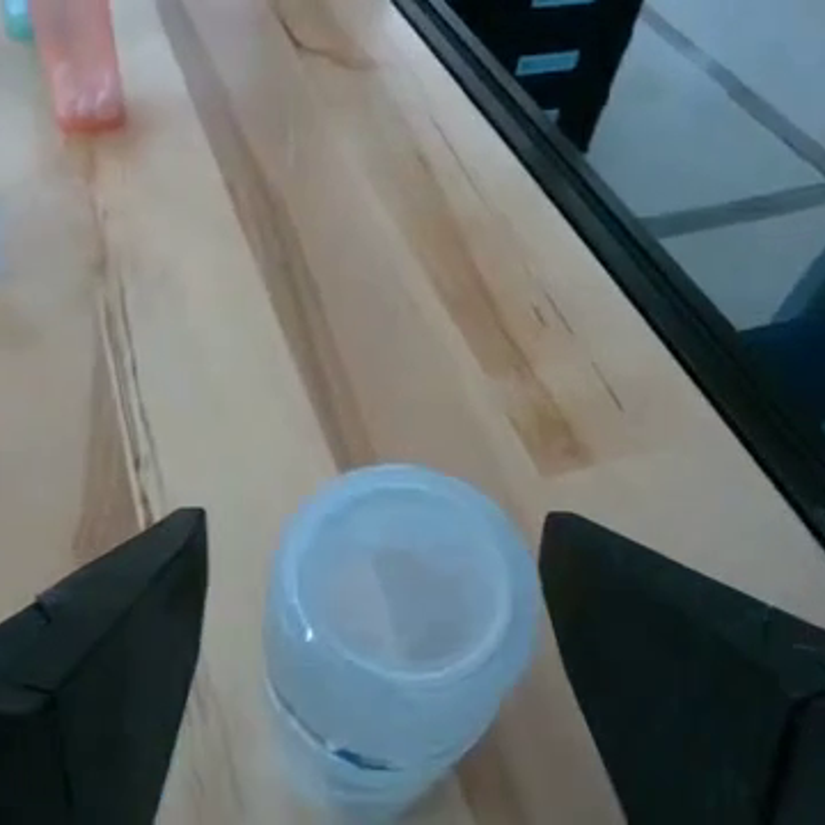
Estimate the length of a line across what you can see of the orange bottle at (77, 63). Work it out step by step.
Actual size ≈ 2.2 cm
Endpoints: (43, 69), (116, 58)
Size in pixels = √((116 − 43)² + (69 − 58)²) = 74 px
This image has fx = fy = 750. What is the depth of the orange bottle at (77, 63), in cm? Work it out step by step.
Depth = focal length × actual size ÷ size in pixels = 750 × 2.2 ÷ 74 = 22.3 cm
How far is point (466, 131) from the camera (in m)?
0.25
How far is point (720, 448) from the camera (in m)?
0.17
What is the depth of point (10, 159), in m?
0.23
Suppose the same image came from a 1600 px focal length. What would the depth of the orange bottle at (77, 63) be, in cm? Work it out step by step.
Depth = focal length × actual size ÷ size in pixels = 1600 × 2.2 ÷ 74 = 47.6 cm
